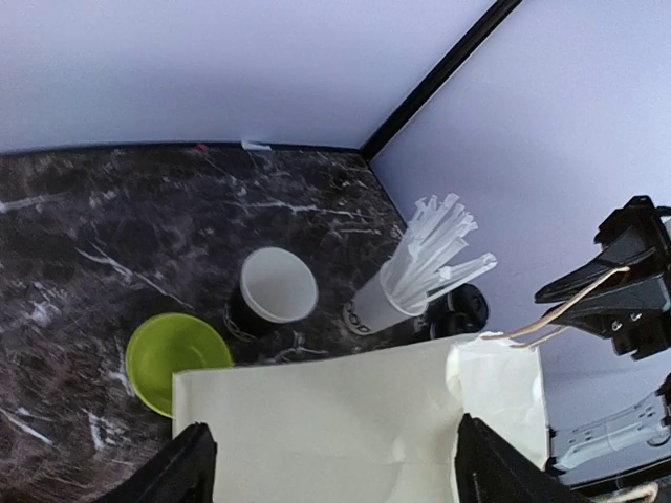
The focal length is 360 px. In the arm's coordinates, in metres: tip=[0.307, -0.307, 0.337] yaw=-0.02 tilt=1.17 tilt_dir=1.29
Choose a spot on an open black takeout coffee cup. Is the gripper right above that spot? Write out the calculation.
Open black takeout coffee cup: at (278, 285)
Spot straight below the gripper: (176, 472)
Offset right in the picture ≈ 0.070 m
Offset up in the picture ≈ 0.214 m
Picture right, in the arm's axes = (cos(yaw), sin(yaw)) = (cos(-0.02), sin(-0.02)) = (1.000, -0.020)
Picture up, in the arm's axes = (-sin(yaw), cos(yaw)) = (0.020, 1.000)
Move = offset right * picture right + offset up * picture up = 0.070 * (1.000, -0.020) + 0.214 * (0.020, 1.000) = (0.074, 0.213) m
Target = tip + move = (0.307, -0.307) + (0.074, 0.213) = (0.381, -0.094) m
Length of the move = sqrt(0.074^2 + 0.213^2) = 0.225 m
Lined up (within 0.02 m)? 0.225 >= 0.02, so no
